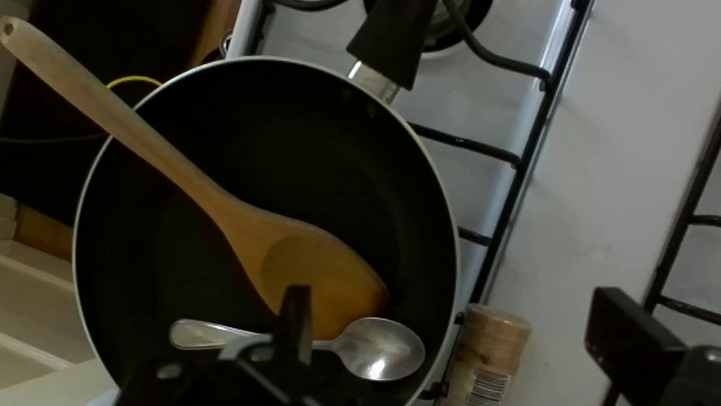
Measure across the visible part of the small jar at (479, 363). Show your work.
Actual size ≈ 4.2 cm
Opposite edges: (453, 356), (515, 374)
Size in pixels = √((515 - 453)² + (374 - 356)²) = 65 px
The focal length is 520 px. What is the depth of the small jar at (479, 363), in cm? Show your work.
Distance from the camera = focal length × actual size / size in pixels = 520 × 4.2 / 65 = 33.6 cm
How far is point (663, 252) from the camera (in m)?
0.361
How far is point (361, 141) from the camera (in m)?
0.351
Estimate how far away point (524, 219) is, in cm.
38.0
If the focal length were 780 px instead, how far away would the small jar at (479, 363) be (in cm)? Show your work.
Distance from the camera = focal length × actual size / size in pixels = 780 × 4.2 / 65 = 50.4 cm
